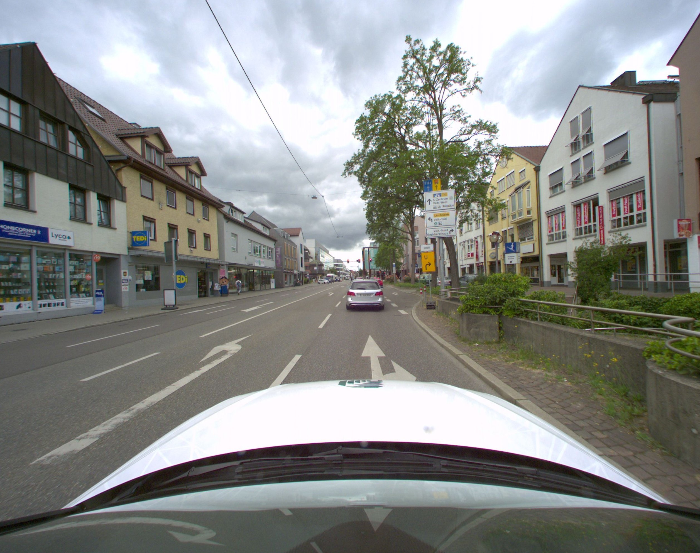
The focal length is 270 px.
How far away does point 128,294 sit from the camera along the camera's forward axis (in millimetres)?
16281

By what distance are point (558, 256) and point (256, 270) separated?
37.2 metres

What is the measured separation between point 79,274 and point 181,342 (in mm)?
12631

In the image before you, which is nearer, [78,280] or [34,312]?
[34,312]

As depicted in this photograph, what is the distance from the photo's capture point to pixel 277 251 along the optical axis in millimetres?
44376

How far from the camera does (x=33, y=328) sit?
10300 mm

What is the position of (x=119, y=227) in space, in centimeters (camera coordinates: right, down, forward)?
(-1313, -272, 1578)

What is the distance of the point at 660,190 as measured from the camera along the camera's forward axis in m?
15.7

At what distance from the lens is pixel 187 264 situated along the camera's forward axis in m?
21.8

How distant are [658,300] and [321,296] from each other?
63.0 feet

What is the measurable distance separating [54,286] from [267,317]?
35.3 ft

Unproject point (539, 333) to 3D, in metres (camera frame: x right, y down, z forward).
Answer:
(3.24, 0.96, 4.52)

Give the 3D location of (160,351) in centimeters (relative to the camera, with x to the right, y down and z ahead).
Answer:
(-404, 158, 588)

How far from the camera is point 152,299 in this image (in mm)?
18086

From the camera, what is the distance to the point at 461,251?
149ft

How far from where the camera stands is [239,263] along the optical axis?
31.1m

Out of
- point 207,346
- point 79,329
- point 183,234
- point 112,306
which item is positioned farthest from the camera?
point 183,234

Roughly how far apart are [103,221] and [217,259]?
1103 cm

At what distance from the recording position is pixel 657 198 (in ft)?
51.4

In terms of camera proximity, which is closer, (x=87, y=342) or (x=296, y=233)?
(x=87, y=342)

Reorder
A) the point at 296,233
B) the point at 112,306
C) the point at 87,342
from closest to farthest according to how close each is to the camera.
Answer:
1. the point at 87,342
2. the point at 112,306
3. the point at 296,233

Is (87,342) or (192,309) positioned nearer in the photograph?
(87,342)

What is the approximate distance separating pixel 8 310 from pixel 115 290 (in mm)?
4927
